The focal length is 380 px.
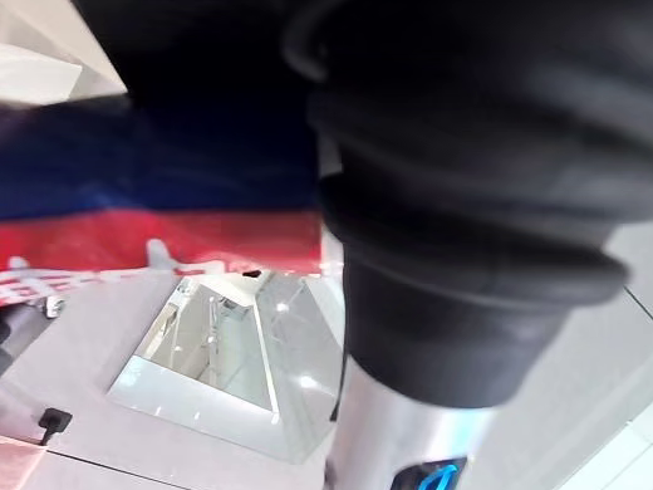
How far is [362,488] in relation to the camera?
14.4 centimetres

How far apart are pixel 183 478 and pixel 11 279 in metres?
1.11

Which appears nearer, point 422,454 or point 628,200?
point 628,200

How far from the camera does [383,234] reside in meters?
0.07

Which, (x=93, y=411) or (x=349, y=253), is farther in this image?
(x=93, y=411)

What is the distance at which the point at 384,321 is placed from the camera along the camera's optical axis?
78mm

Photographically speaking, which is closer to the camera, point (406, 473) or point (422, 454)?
point (422, 454)

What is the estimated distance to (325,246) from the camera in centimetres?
8.2

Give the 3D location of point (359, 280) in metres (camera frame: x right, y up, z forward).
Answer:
(0.007, -0.007, 0.076)

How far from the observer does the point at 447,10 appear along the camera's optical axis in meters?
0.05

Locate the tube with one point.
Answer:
[89,258]

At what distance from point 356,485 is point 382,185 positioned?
134 mm

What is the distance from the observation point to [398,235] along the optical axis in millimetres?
64

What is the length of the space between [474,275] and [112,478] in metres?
1.20

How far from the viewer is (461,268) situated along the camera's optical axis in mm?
62

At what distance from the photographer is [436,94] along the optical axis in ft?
0.18

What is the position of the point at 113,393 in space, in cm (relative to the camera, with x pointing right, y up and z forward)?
(-50.9, -35.7, 87.3)

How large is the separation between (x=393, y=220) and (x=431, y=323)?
23 mm
